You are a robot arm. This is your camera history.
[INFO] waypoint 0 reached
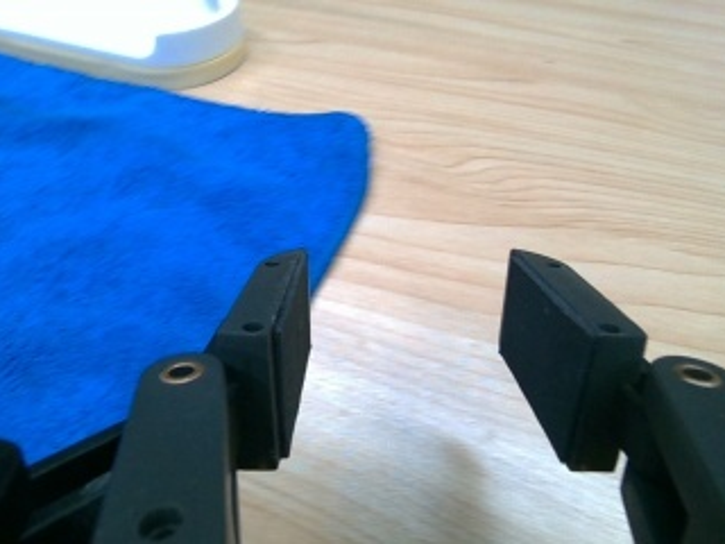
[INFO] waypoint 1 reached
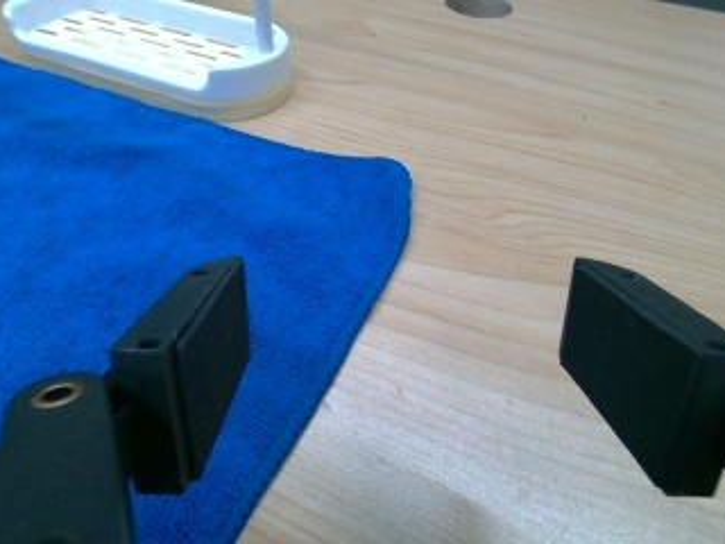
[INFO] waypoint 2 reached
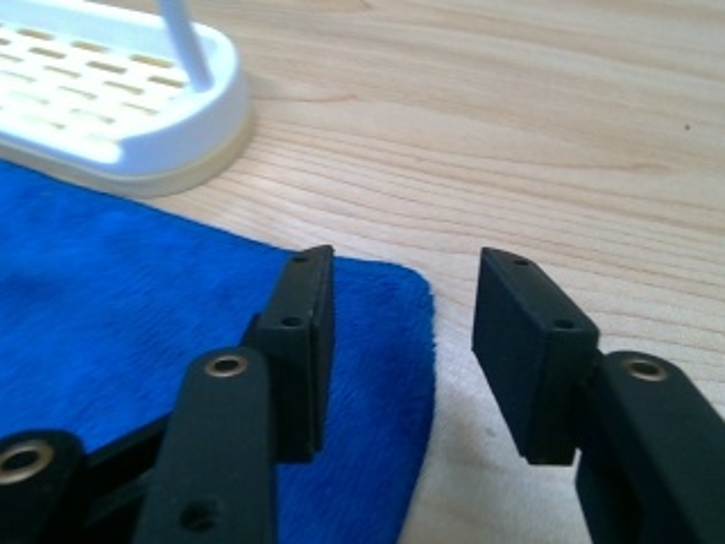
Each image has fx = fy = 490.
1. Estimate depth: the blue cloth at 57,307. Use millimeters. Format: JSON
{"result_mm": 144}
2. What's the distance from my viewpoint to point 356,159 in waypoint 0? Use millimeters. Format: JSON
{"result_mm": 188}
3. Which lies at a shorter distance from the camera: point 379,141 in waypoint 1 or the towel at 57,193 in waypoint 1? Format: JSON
{"result": "towel at 57,193 in waypoint 1"}
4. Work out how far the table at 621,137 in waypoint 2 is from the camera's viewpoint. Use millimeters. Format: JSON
{"result_mm": 170}
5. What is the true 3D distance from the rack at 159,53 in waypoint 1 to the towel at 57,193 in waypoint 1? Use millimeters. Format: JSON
{"result_mm": 108}
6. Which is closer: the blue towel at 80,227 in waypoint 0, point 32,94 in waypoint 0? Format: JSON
{"result": "blue towel at 80,227 in waypoint 0"}
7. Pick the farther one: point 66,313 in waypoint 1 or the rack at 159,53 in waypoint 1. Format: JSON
{"result": "rack at 159,53 in waypoint 1"}
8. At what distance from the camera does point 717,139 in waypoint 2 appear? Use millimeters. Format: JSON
{"result_mm": 167}
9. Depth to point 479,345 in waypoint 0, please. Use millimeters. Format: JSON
{"result_mm": 143}
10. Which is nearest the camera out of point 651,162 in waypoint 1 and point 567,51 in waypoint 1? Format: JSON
{"result": "point 651,162 in waypoint 1"}
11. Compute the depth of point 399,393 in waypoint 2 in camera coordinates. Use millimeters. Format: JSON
{"result_mm": 122}
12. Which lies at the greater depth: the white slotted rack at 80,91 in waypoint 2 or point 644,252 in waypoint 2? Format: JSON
{"result": "white slotted rack at 80,91 in waypoint 2"}
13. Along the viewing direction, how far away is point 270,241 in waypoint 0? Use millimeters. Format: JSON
{"result_mm": 163}
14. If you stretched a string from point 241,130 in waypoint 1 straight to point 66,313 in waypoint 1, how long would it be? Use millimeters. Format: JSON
{"result_mm": 119}
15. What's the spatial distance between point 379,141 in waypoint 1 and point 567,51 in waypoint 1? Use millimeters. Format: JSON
{"result_mm": 165}
